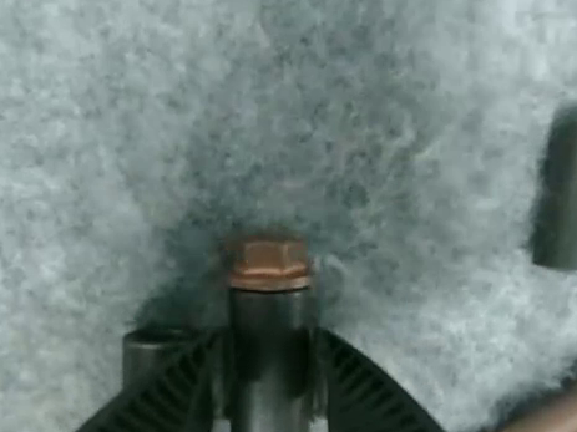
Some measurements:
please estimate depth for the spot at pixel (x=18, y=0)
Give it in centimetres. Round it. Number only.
11
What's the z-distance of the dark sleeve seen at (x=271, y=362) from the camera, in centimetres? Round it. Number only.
11
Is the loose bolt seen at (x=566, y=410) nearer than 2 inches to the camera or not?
no
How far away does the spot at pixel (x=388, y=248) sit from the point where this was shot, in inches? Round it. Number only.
5
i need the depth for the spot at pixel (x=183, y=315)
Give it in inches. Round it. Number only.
5
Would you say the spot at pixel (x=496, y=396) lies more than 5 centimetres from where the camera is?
yes
